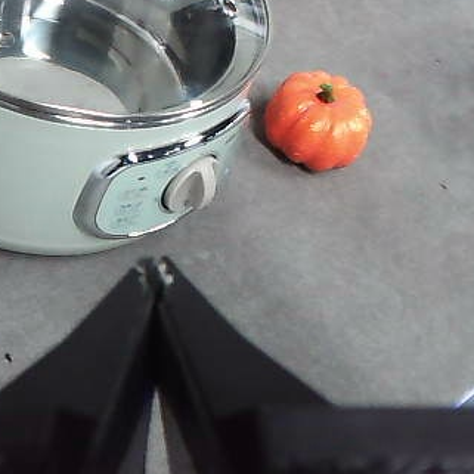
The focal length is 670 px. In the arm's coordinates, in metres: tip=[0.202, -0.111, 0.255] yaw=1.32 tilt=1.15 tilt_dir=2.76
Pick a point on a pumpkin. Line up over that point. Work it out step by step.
Pumpkin: pixel (318, 121)
Where the gripper would land: below the image
Gap right in the image: about 0.183 m
Gap up in the image: about 0.292 m
Image right, in the arm's axes = (cos(yaw), sin(yaw)) = (cos(1.32), sin(1.32)) = (0.248, 0.969)
Image up, in the arm's axes = (-sin(yaw), cos(yaw)) = (-0.969, 0.248)
Move = gap right * image right + gap up * image up = 0.183 * (0.248, 0.969) + 0.292 * (-0.969, 0.248) = (-0.238, 0.250) m
Target = tip + move = (0.202, -0.111) + (-0.238, 0.250) = (-0.036, 0.139) m
Distance to move = sqrt((-0.238)^2 + 0.250^2) = 0.345 m
Lined up before the move (within 0.02 m)? 0.345 >= 0.02, so no
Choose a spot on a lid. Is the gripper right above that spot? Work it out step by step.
Lid: pixel (154, 40)
Where the gripper would land: below the image
Gap right in the image: about 0.051 m
Gap up in the image: about 0.330 m
Image right, in the arm's axes = (cos(yaw), sin(yaw)) = (cos(1.32), sin(1.32)) = (0.248, 0.969)
Image up, in the arm's axes = (-sin(yaw), cos(yaw)) = (-0.969, 0.248)
Move = gap right * image right + gap up * image up = 0.051 * (0.248, 0.969) + 0.330 * (-0.969, 0.248) = (-0.307, 0.131) m
Target = tip + move = (0.202, -0.111) + (-0.307, 0.131) = (-0.105, 0.020) m
Distance to move = sqrt((-0.307)^2 + 0.131^2) = 0.334 m
Lined up (within 0.02 m)? 0.334 >= 0.02, so no
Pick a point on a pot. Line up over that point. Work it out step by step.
Pot: pixel (56, 33)
Where the gripper would land: below the image
Gap right in the image: about -0.020 m
Gap up in the image: about 0.348 m
Image right, in the arm's axes = (cos(yaw), sin(yaw)) = (cos(1.32), sin(1.32)) = (0.248, 0.969)
Image up, in the arm's axes = (-sin(yaw), cos(yaw)) = (-0.969, 0.248)
Move = gap right * image right + gap up * image up = -0.020 * (0.248, 0.969) + 0.348 * (-0.969, 0.248) = (-0.342, 0.067) m
Target = tip + move = (0.202, -0.111) + (-0.342, 0.067) = (-0.140, -0.044) m
Distance to move = sqrt((-0.342)^2 + 0.067^2) = 0.349 m
Lined up before the move (within 0.02 m)? 0.349 >= 0.02, so no
